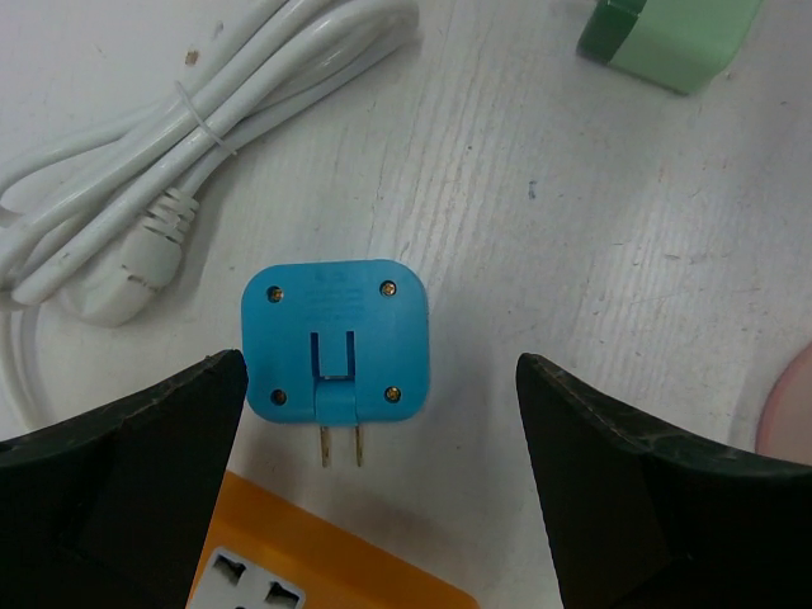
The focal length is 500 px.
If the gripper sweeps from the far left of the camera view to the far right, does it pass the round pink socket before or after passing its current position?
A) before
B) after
B
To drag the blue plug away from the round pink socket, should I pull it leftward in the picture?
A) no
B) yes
B
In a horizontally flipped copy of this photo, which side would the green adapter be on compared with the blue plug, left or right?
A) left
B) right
A
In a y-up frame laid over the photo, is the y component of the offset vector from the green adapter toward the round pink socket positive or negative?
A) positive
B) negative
B
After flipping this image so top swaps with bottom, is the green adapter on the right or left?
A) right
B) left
A
